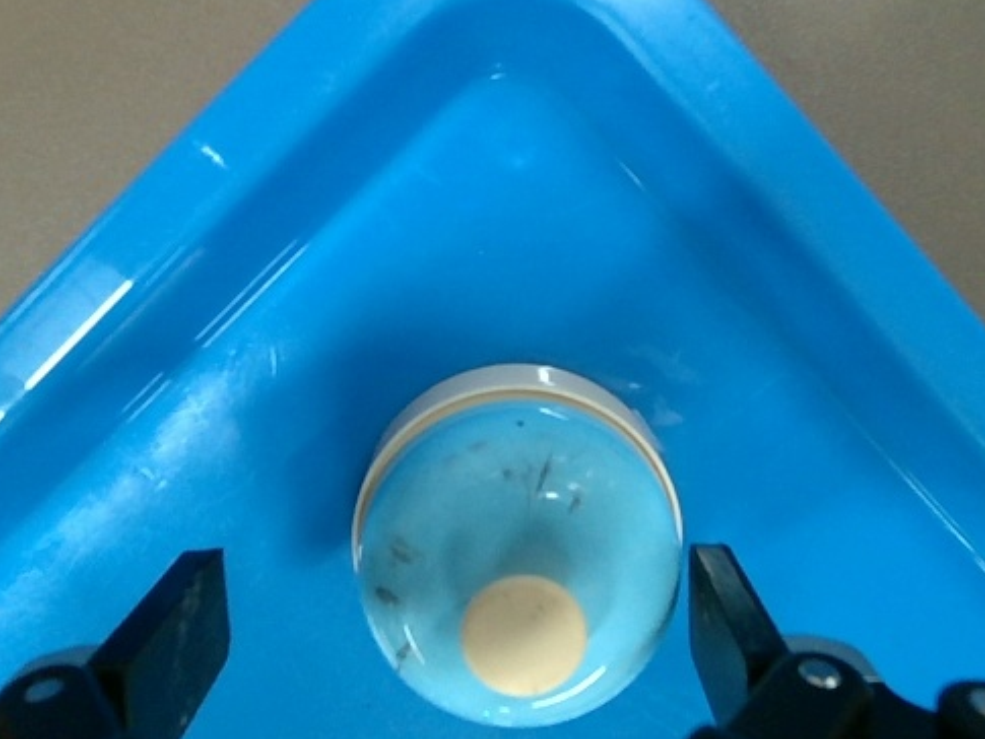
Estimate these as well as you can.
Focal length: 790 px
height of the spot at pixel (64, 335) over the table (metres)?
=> approximately 0.036 meters
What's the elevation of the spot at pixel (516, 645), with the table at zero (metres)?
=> approximately 0.042 meters
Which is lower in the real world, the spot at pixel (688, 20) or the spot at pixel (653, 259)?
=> the spot at pixel (653, 259)
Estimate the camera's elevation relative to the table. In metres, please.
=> approximately 0.158 meters
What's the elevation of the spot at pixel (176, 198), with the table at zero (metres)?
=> approximately 0.035 meters
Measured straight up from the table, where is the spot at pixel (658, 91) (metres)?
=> approximately 0.029 meters
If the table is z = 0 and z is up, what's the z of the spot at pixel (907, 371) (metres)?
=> approximately 0.030 meters
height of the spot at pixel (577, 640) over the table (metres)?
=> approximately 0.041 meters
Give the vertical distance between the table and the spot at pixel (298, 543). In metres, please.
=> approximately 0.000 meters
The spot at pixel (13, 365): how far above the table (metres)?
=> approximately 0.036 meters
